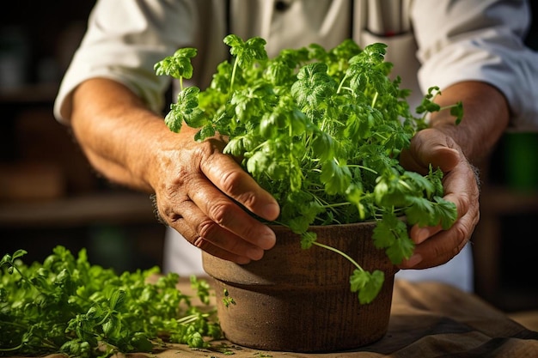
[INFO] measured depth of the wooden pot @ (304, 293): 94.1cm
[INFO] measured depth of the spot at pixel (333, 235): 90.4cm
[INFO] measured depth of the spot at pixel (162, 172): 98.9cm
